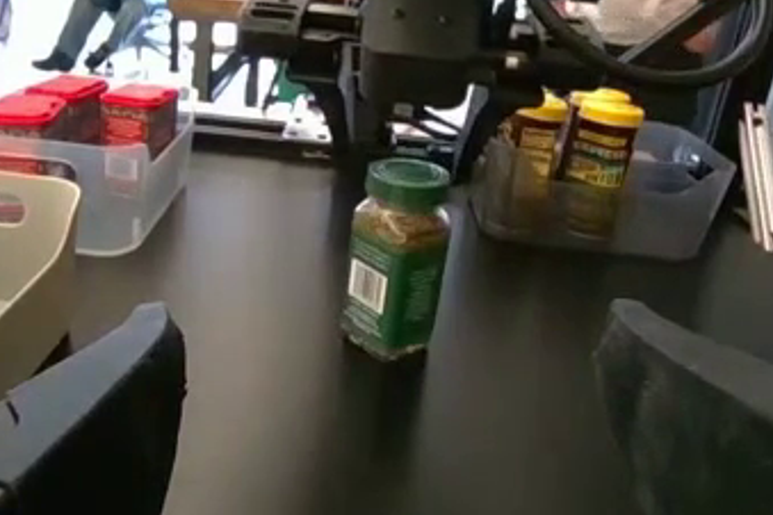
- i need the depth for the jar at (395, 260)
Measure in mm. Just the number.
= 405
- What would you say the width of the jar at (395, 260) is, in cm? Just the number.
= 5.4
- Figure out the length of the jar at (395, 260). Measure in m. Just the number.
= 0.118
